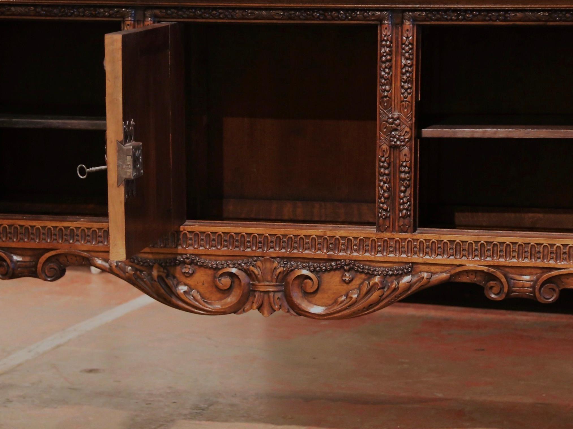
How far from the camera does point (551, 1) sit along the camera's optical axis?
2.48 metres

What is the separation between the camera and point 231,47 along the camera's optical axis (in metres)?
3.11

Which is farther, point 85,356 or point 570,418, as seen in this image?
point 85,356

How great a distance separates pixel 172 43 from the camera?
2684 millimetres

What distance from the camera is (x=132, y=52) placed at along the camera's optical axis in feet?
7.89

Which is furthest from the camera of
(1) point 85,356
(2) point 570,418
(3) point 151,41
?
(1) point 85,356

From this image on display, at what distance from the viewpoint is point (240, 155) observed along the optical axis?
3119mm

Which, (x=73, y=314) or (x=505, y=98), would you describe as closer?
(x=505, y=98)

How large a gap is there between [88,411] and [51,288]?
1665 mm

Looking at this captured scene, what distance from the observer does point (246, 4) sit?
8.55 feet

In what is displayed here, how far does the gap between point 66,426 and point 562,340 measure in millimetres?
1870

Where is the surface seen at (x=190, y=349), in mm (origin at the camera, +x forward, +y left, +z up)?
(3731, 338, -475)

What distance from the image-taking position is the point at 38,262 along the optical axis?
283 centimetres

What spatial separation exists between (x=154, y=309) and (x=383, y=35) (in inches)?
81.3

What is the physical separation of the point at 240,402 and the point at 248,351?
1.72ft

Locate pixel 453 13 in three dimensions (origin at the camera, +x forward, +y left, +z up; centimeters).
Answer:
(254, -40, 48)

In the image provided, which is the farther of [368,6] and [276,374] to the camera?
[276,374]

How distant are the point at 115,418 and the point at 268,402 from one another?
462 millimetres

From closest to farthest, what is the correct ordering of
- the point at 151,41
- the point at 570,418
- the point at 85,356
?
the point at 151,41
the point at 570,418
the point at 85,356

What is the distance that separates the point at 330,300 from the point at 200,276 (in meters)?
0.34

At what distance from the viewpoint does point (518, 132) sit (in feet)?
8.45

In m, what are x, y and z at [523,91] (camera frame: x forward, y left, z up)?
(3.07, -0.68, 0.36)

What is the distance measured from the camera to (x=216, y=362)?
3584 millimetres
